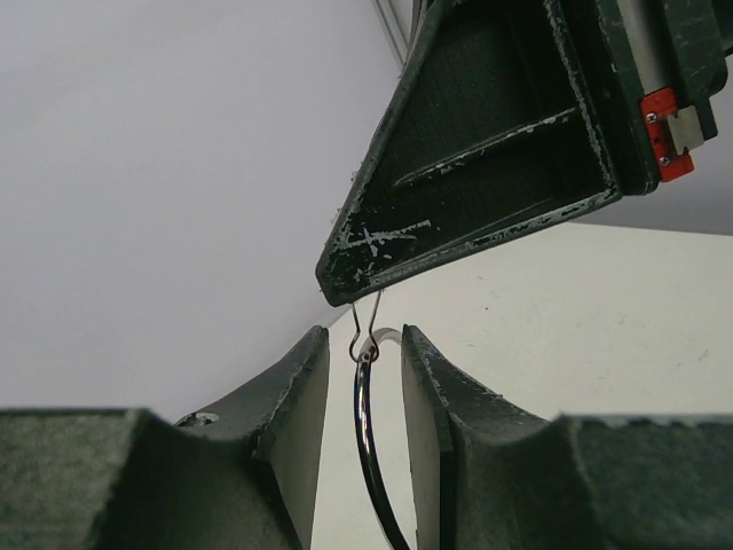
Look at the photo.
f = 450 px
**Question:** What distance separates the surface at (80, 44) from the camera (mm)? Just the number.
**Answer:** 569

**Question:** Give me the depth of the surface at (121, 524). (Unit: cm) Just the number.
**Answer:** 3.0

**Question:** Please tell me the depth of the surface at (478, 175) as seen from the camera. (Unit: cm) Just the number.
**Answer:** 12.2

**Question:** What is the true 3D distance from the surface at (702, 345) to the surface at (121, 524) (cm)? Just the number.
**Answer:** 57.4

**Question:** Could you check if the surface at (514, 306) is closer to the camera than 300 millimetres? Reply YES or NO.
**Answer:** NO

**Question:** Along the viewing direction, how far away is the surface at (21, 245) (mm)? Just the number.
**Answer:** 569

